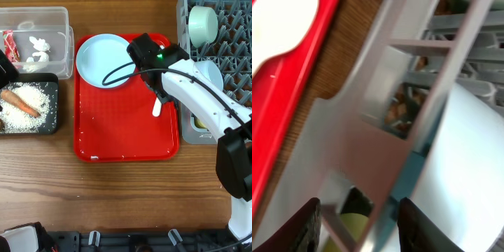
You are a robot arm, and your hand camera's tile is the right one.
Checking the point at (475, 33) against the point at (315, 227), the one with less depth is the point at (315, 227).
From the lens, the point at (353, 41) is about 0.181 m away.
The camera's distance to the point at (438, 20) comes out to 0.213 m.
In camera coordinates, the point at (317, 139) has a depth of 0.172 m.
The direct distance between the point at (438, 20) and the point at (315, 227) works out to 0.204 m.
Measured from the camera, the closer of the point at (311, 111) and the point at (410, 151) is the point at (410, 151).
The vector from the point at (311, 111) to the point at (410, 151) has a length of 0.101 m.
